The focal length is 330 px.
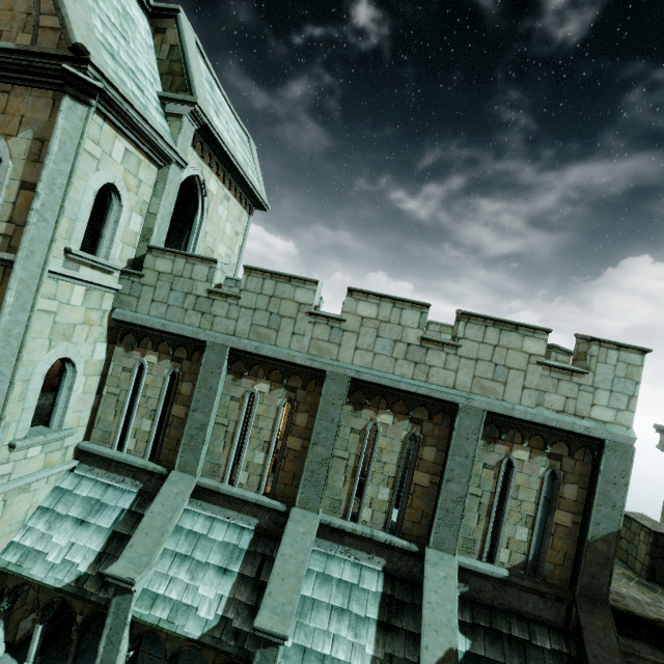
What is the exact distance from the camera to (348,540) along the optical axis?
26.2 feet

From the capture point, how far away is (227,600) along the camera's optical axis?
7188 mm

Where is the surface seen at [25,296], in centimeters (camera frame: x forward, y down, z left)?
(672, -72, 620)

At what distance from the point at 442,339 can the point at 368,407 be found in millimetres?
2422

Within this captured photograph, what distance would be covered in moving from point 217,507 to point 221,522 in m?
0.36

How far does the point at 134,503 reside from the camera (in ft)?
27.4

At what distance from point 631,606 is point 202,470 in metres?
10.3

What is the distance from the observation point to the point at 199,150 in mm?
11164

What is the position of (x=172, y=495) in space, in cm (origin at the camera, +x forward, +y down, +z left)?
(799, 393, 383)

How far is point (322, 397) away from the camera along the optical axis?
8117 mm

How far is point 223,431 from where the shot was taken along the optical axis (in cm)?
859

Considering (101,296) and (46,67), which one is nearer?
(46,67)

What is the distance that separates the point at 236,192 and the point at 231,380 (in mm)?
9072

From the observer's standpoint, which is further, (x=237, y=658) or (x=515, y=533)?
(x=515, y=533)

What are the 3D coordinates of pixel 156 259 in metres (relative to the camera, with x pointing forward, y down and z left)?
(8.96, -1.95, 4.75)

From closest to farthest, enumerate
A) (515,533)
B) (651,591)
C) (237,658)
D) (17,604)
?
(237,658)
(515,533)
(17,604)
(651,591)

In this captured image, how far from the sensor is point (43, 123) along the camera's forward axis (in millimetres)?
7012

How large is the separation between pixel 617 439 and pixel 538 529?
8.95 ft

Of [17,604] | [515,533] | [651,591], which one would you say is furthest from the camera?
[651,591]

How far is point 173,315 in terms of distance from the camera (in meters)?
8.77

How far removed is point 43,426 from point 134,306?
3617 millimetres

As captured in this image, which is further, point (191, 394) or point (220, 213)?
point (220, 213)

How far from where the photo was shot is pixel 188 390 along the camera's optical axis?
28.8 ft
